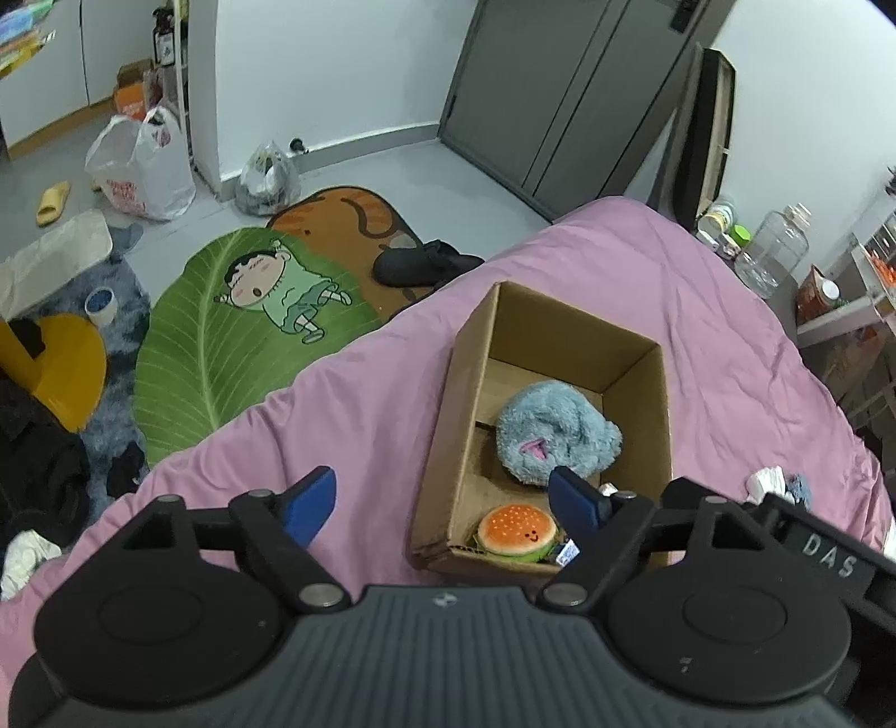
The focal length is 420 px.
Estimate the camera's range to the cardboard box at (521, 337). 35 cm
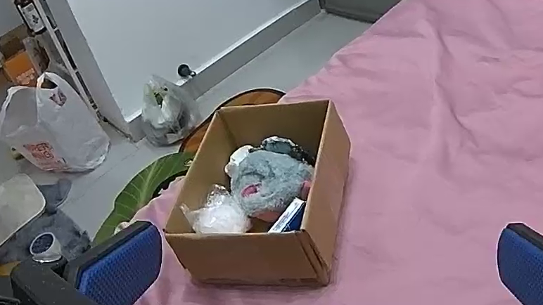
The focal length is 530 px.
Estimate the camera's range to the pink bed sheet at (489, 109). 66 cm
